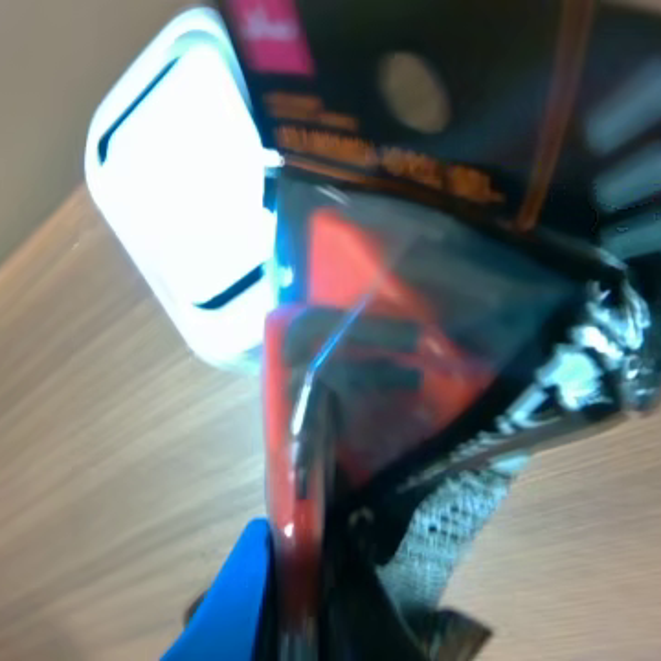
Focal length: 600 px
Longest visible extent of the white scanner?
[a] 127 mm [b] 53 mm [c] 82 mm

a

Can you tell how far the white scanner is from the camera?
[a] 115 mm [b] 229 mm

b

